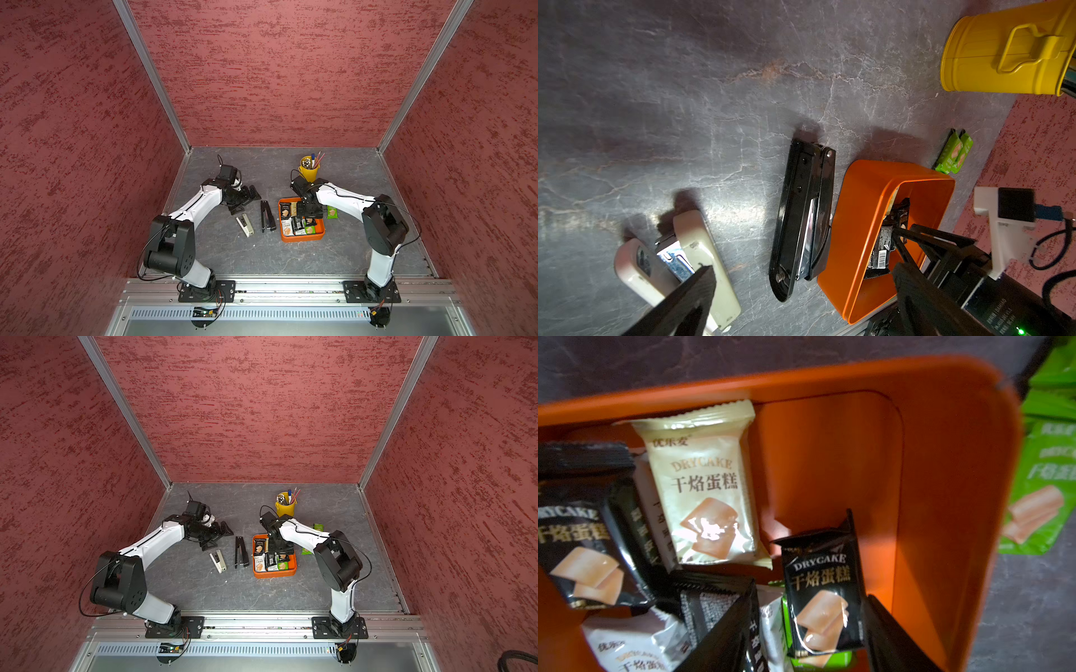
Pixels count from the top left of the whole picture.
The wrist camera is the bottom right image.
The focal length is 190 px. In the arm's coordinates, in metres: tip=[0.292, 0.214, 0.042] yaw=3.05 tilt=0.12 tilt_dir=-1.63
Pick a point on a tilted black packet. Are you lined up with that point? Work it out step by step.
Tilted black packet: at (823, 589)
Spot straight below the gripper: (804, 603)
Offset right in the image: about 0.009 m
Offset up in the image: about 0.007 m
Image right, in the arm's axes = (cos(yaw), sin(yaw)) = (cos(3.05), sin(3.05)) = (-0.996, 0.091)
Image up, in the arm's axes = (-sin(yaw), cos(yaw)) = (-0.091, -0.996)
Move = offset right * image right + offset up * image up = 0.009 * (-0.996, 0.091) + 0.007 * (-0.091, -0.996) = (-0.010, -0.006) m
Target = tip + move = (0.292, 0.214) + (-0.010, -0.006) = (0.282, 0.208) m
Distance to move = sqrt((-0.010)^2 + (-0.006)^2) = 0.012 m
Lined up (within 0.02 m)? 0.012 < 0.02, so yes
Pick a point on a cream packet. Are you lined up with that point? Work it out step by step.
Cream packet: at (706, 481)
Spot straight below the gripper: (804, 603)
Offset right in the image: about -0.045 m
Offset up in the image: about 0.057 m
Image right, in the arm's axes = (cos(yaw), sin(yaw)) = (cos(3.05), sin(3.05)) = (-0.996, 0.091)
Image up, in the arm's axes = (-sin(yaw), cos(yaw)) = (-0.091, -0.996)
Move = offset right * image right + offset up * image up = -0.045 * (-0.996, 0.091) + 0.057 * (-0.091, -0.996) = (0.040, -0.061) m
Target = tip + move = (0.292, 0.214) + (0.040, -0.061) = (0.332, 0.153) m
Distance to move = sqrt(0.040^2 + (-0.061)^2) = 0.073 m
Lined up (within 0.02 m)? 0.073 >= 0.02, so no
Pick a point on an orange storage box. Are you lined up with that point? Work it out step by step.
Orange storage box: at (945, 481)
Spot straight below the gripper: (804, 603)
Offset right in the image: about 0.052 m
Offset up in the image: about 0.062 m
Image right, in the arm's axes = (cos(yaw), sin(yaw)) = (cos(3.05), sin(3.05)) = (-0.996, 0.091)
Image up, in the arm's axes = (-sin(yaw), cos(yaw)) = (-0.091, -0.996)
Move = offset right * image right + offset up * image up = 0.052 * (-0.996, 0.091) + 0.062 * (-0.091, -0.996) = (-0.057, -0.057) m
Target = tip + move = (0.292, 0.214) + (-0.057, -0.057) = (0.235, 0.157) m
Distance to move = sqrt((-0.057)^2 + (-0.057)^2) = 0.081 m
Lined up (within 0.02 m)? 0.081 >= 0.02, so no
